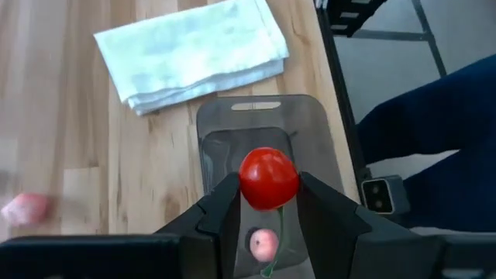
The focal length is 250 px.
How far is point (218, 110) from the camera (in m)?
0.273
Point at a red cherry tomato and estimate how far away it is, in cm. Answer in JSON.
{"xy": [267, 177], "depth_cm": 9.7}
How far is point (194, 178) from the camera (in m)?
0.306
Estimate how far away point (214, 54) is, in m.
0.347
